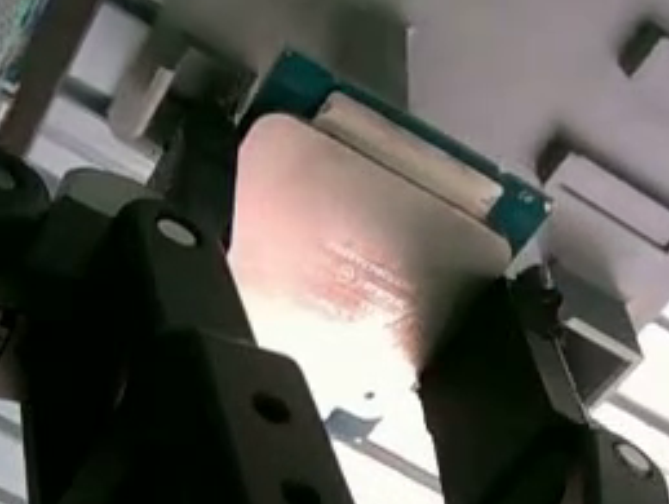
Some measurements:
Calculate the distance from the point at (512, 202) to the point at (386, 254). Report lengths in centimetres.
Approx. 2 cm
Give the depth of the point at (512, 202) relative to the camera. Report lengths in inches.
Approx. 6 in
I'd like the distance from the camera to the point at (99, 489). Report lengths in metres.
Approx. 0.09 m
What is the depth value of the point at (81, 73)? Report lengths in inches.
Approx. 15 in
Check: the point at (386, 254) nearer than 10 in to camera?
Yes
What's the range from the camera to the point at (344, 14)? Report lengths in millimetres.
Approx. 355 mm
